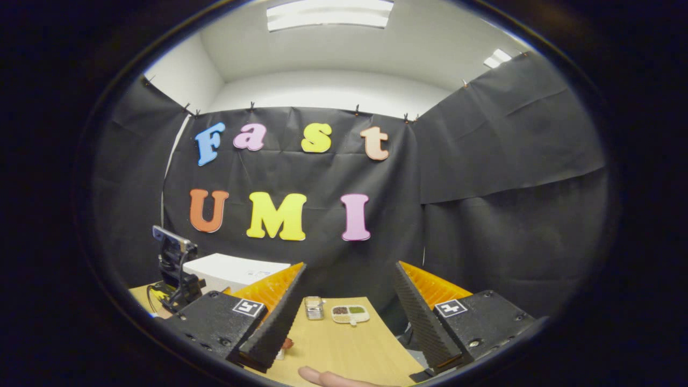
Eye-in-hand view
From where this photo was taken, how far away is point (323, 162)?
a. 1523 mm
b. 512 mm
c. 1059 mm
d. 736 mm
c
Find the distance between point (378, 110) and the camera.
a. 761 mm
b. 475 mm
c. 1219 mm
c
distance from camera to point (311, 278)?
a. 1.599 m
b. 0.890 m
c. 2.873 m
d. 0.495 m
b
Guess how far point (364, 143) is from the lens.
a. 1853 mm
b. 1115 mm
b
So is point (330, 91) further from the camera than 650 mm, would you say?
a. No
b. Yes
b
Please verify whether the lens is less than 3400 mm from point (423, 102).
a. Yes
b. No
a
